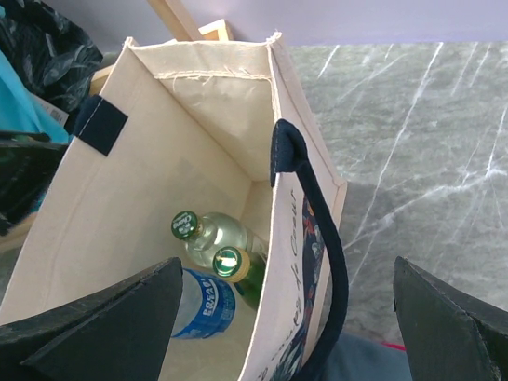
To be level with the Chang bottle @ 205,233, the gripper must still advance 12.9 cm.
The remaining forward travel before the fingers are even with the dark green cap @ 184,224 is 12.8 cm.
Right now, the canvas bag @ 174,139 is 26.2 cm from the gripper tips.
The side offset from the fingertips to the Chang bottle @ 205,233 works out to 8.3 cm to the left.
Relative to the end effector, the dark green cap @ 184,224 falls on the left.
